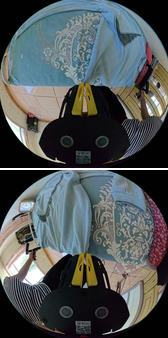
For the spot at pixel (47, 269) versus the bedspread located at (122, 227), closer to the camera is the bedspread located at (122, 227).
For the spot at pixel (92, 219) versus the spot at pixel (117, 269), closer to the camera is the spot at pixel (92, 219).
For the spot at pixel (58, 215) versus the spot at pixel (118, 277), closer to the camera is the spot at pixel (58, 215).
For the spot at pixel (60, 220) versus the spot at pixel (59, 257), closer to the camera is the spot at pixel (60, 220).
